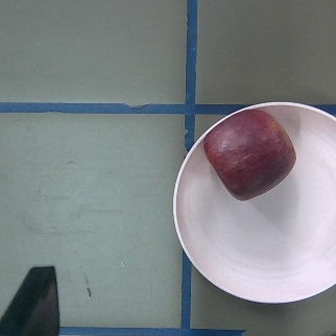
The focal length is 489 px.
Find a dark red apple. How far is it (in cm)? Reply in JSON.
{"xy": [249, 153], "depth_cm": 40.3}
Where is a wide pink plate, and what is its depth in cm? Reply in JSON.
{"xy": [306, 244], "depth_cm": 49.2}
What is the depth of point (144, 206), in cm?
49.5
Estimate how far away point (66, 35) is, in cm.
46.6
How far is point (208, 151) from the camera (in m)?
0.422
